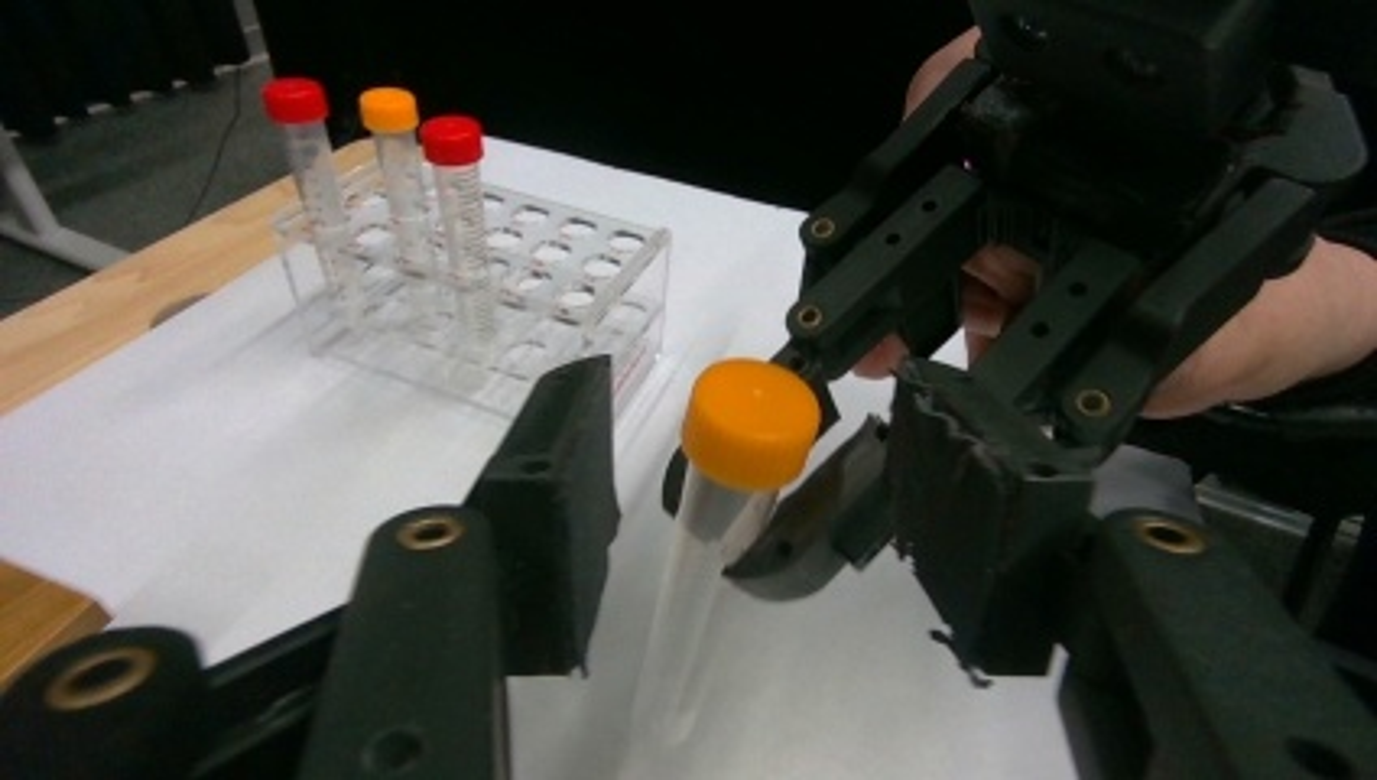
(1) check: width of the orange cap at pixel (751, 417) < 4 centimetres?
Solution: yes
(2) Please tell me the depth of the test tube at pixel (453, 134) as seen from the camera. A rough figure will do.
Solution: 25 centimetres from the camera.
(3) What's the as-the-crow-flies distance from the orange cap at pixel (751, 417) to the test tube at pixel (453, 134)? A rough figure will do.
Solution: Roughly 19 centimetres.
